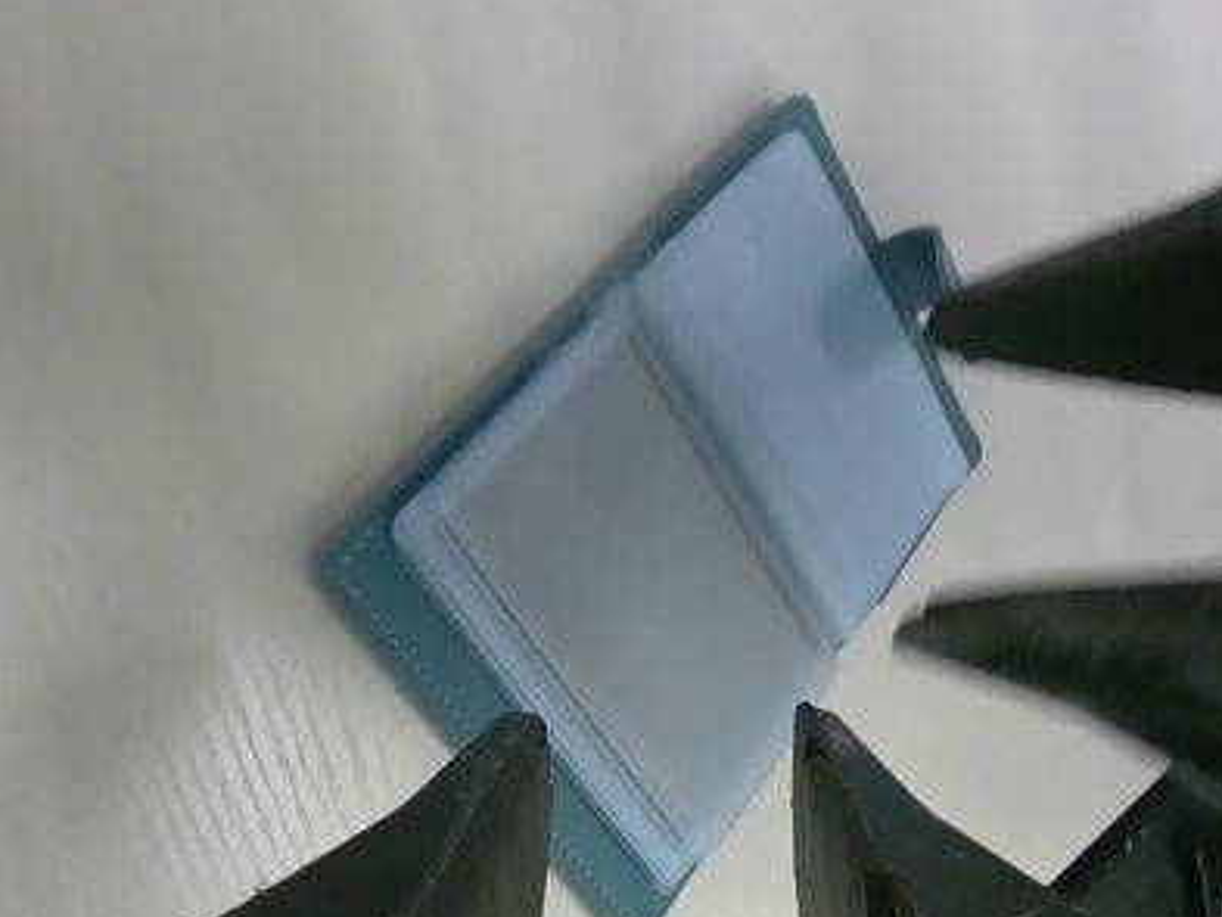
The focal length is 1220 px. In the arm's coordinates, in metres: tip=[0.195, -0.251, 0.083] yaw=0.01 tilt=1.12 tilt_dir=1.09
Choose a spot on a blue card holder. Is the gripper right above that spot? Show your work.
Blue card holder: at (638, 551)
Going straight down, the gripper lands at: (374, 717)
Gap right in the picture: about 0.052 m
Gap up in the picture: about 0.029 m
Picture right, in the arm's axes = (cos(yaw), sin(yaw)) = (cos(0.01), sin(0.01)) = (1.000, 0.010)
Picture up, in the arm's axes = (-sin(yaw), cos(yaw)) = (-0.010, 1.000)
Move = gap right * picture right + gap up * picture up = 0.052 * (1.000, 0.010) + 0.029 * (-0.010, 1.000) = (0.052, 0.030) m
Target = tip + move = (0.195, -0.251) + (0.052, 0.030) = (0.247, -0.221) m
Length of the move = sqrt(0.052^2 + 0.030^2) = 0.060 m
Lined up (within 0.02 m)? 0.060 >= 0.02, so no
